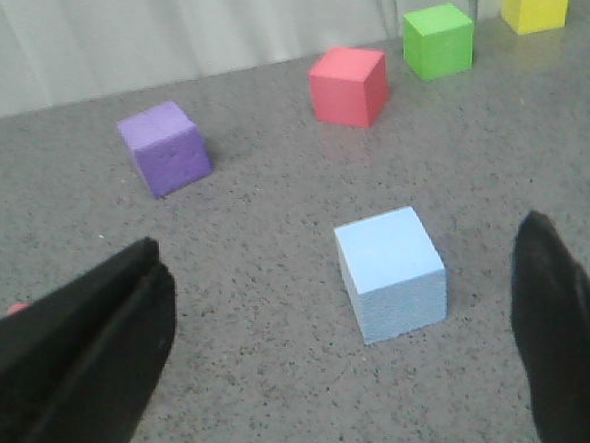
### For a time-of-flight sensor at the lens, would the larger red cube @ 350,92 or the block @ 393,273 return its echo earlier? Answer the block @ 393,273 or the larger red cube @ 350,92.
the block

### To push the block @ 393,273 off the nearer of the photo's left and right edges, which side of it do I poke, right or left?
left

